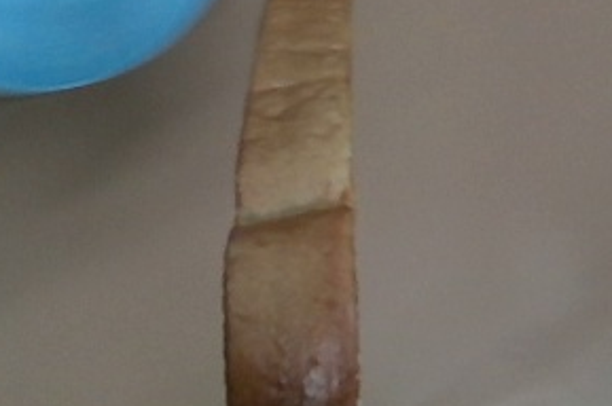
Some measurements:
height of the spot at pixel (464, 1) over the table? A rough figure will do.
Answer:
roughly 0 cm
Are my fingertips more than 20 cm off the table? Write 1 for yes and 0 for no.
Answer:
1
